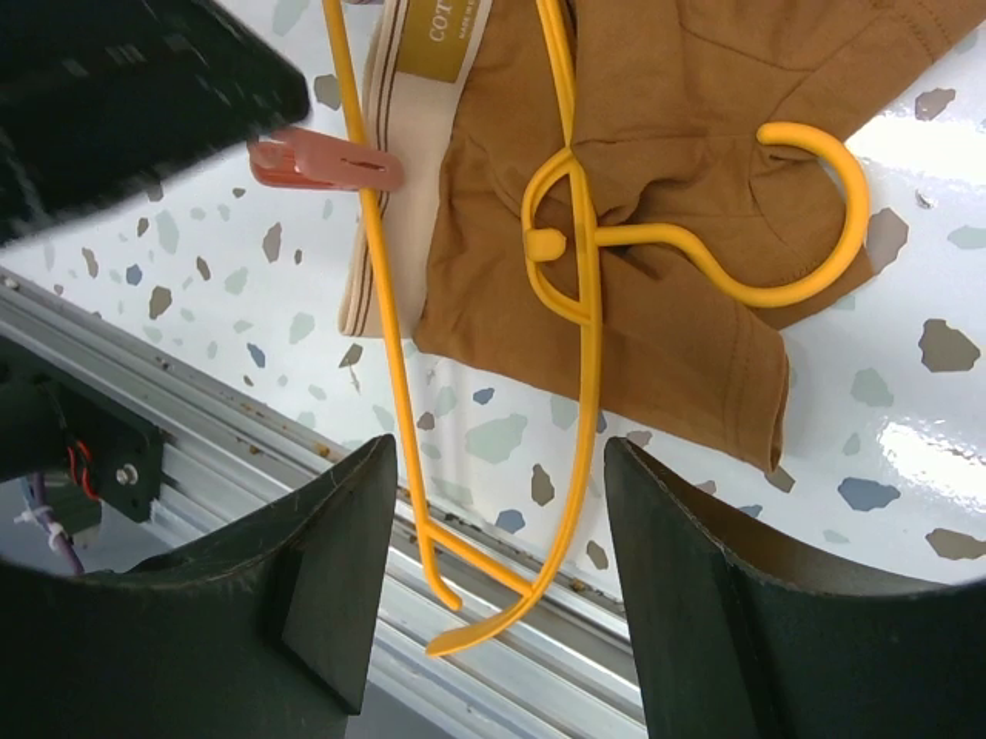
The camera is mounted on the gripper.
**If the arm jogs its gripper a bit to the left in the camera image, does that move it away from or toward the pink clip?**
toward

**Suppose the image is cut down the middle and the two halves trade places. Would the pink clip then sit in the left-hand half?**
no

